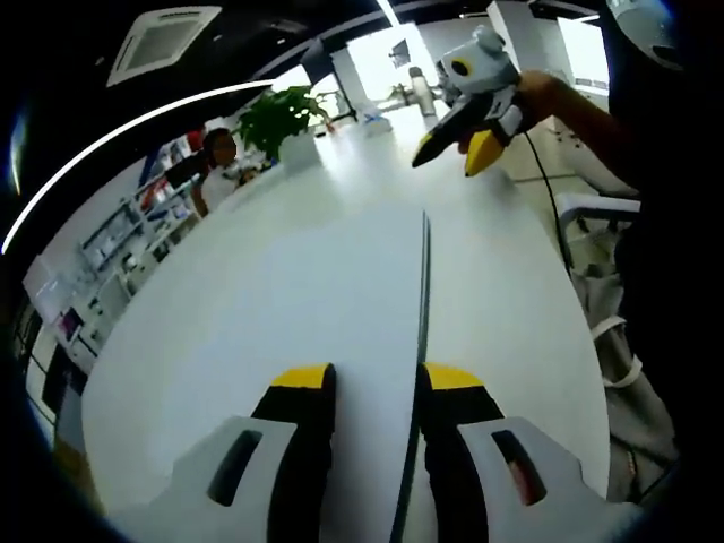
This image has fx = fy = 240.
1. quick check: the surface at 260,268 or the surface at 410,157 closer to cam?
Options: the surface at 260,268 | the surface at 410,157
the surface at 260,268
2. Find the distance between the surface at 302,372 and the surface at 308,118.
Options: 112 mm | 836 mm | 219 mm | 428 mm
836 mm
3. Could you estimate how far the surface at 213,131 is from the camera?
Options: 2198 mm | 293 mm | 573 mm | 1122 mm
1122 mm
